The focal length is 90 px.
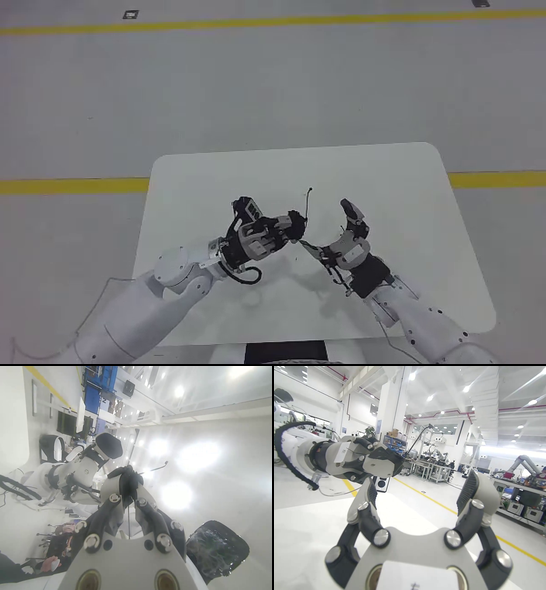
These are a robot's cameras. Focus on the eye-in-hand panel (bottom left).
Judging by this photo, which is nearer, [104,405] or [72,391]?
[72,391]

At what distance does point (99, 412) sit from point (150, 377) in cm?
342.5

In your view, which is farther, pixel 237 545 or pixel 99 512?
pixel 237 545

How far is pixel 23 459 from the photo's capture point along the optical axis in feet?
1.34

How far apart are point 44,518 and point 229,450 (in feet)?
20.98

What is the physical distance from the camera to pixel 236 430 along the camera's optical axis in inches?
134.37

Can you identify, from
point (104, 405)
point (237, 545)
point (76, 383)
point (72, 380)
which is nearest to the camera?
point (237, 545)

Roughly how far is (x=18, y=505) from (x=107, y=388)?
6131 millimetres

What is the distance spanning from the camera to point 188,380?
4.43 metres

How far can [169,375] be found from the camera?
5.01 metres

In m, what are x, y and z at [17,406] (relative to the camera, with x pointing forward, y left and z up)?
(0.339, 0.458, 0.278)

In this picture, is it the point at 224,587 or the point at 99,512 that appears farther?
the point at 224,587

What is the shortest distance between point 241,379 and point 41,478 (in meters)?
5.61

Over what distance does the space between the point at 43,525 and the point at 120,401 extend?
7667 millimetres

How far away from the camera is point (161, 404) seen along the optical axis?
5681 millimetres

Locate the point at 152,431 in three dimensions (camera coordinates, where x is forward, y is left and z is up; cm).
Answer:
(623.7, -102.7, 305.3)

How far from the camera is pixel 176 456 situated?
4693 millimetres

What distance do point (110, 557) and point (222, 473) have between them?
460.3 centimetres

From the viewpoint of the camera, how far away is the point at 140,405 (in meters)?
5.92

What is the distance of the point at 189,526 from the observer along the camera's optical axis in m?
3.97

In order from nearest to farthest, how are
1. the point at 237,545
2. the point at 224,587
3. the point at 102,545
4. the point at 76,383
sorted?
the point at 102,545 < the point at 237,545 < the point at 224,587 < the point at 76,383

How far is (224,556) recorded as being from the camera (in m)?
0.37

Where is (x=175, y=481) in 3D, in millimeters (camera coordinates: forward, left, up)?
(4591, -1826, -172)
